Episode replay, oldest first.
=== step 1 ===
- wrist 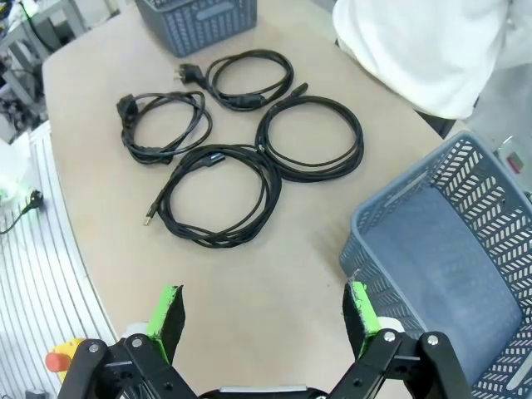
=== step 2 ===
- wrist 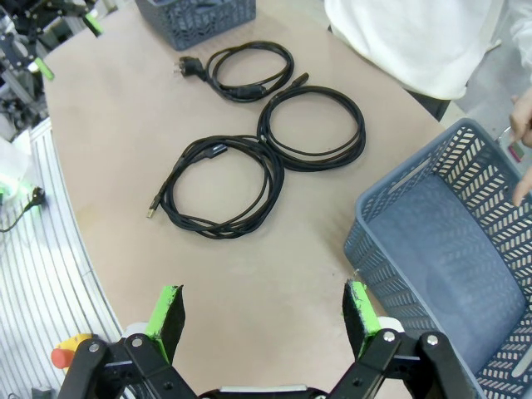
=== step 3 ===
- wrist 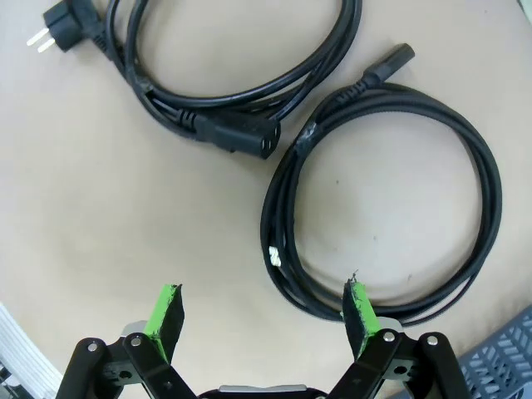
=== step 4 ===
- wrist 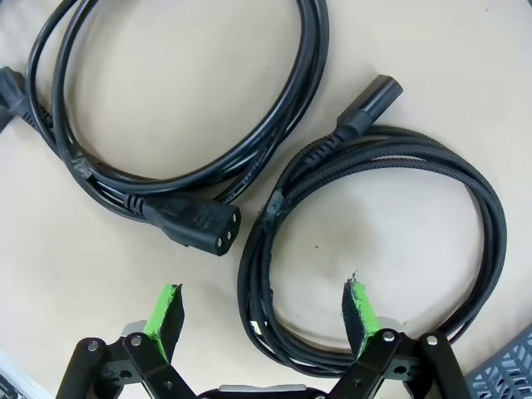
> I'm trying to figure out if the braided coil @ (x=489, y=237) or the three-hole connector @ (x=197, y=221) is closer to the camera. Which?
the three-hole connector
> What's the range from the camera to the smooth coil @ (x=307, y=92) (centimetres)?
13.0 cm
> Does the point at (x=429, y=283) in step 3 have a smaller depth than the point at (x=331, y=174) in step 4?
no
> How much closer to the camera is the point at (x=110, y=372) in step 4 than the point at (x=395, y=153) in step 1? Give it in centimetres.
35.0 cm
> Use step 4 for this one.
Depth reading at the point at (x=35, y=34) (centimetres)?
12.4 cm
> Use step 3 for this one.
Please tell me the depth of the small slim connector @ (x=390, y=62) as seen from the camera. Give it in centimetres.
14.8 cm
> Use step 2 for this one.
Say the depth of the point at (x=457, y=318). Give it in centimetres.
33.2 cm
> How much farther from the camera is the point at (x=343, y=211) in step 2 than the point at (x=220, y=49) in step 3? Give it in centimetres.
23.7 cm
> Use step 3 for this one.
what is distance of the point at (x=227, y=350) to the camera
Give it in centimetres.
22.6 cm
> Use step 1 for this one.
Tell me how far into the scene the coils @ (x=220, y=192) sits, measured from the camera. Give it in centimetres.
43.0 cm
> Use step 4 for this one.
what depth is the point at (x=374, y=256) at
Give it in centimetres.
16.3 cm
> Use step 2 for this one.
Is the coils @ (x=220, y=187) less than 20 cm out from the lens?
no
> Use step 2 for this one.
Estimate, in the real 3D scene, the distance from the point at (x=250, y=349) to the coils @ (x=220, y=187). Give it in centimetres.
22.5 cm
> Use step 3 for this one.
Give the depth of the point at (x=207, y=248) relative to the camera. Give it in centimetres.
20.2 cm
